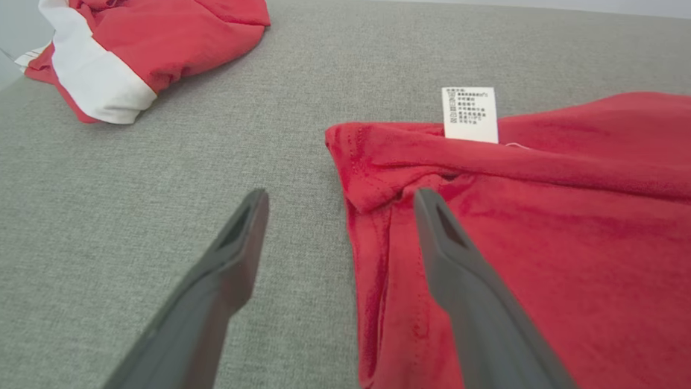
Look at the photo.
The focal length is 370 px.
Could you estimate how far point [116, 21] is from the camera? Roughly 9.8 inches from the viewpoint.
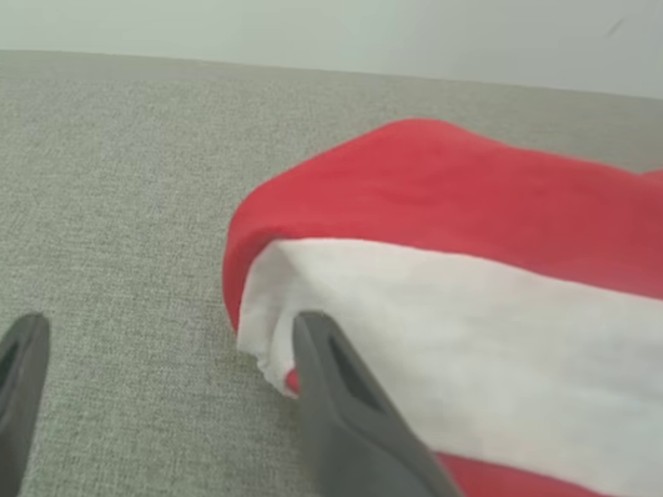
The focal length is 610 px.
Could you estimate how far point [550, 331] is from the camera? Roughly 5.0 inches from the viewpoint.
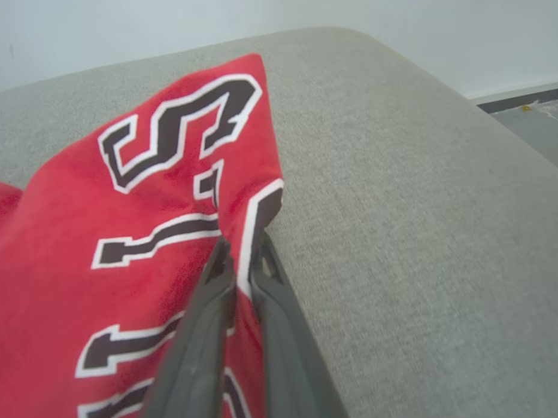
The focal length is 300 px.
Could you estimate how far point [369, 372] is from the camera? Roughly 4.8 inches from the viewpoint.
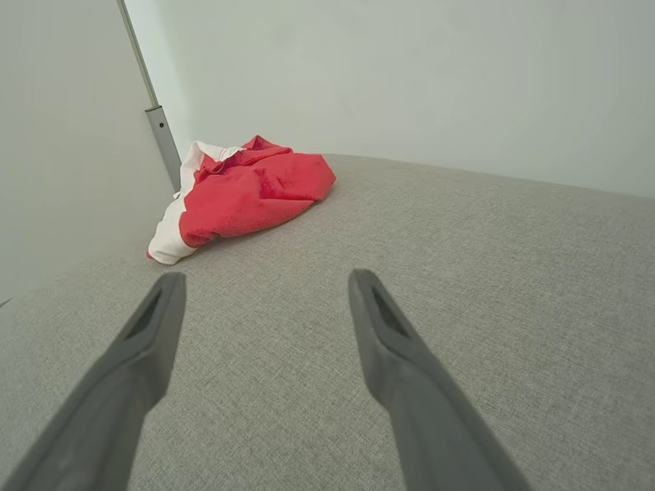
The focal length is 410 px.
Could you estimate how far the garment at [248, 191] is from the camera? Roughly 14.4 inches from the viewpoint.
